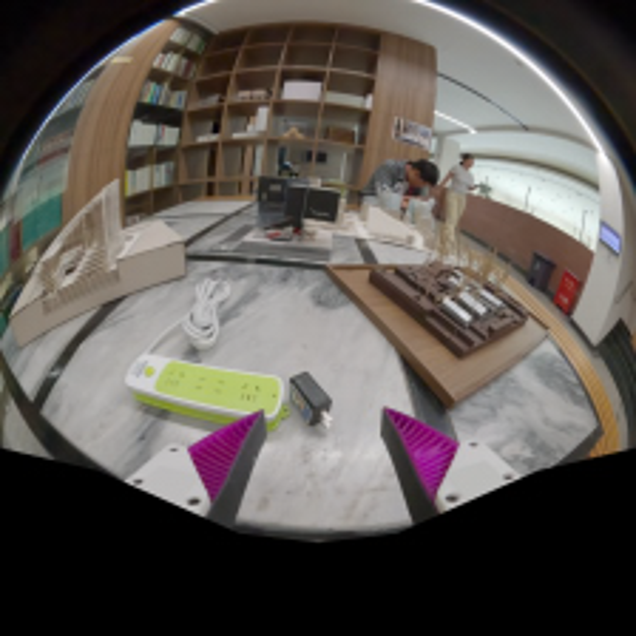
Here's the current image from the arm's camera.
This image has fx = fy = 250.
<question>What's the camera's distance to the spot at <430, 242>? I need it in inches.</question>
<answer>40.7</answer>
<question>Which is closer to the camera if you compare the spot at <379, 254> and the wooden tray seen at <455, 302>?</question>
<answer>wooden tray seen at <455, 302></answer>
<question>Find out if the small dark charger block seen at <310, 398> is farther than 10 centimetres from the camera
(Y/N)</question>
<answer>Y</answer>
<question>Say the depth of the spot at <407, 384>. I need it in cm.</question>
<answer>32.9</answer>
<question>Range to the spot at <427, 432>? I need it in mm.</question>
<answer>115</answer>
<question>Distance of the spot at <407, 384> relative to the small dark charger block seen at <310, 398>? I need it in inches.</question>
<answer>6.2</answer>
